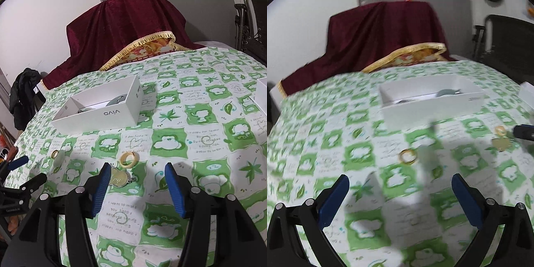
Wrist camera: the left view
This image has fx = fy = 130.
The additional distance from the camera to the box at (101,114), beyond the gold pendant at (119,177), is 4 cm.
Out of pixel (78,218) and pixel (146,228), the one further from the camera is pixel (146,228).
Between pixel (218,134) and pixel (77,63), the lens is nearest to pixel (218,134).
The range from the camera to pixel (106,69) is 50 cm.
Measured from the camera, pixel (64,76) is 50 cm away.
The picture puts pixel (92,78) at a depth of 48 cm.
A string stretched from pixel (77,63) to the gold pendant at (119,177) would measure 52 cm.
